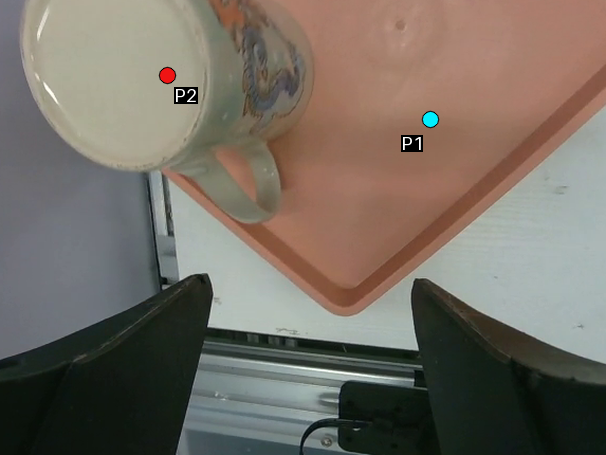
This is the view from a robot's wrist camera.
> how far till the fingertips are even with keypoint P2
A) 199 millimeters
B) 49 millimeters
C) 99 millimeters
B
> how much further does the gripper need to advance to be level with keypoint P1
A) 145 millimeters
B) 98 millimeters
A
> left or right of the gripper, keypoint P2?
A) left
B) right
A
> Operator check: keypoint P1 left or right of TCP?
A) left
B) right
B
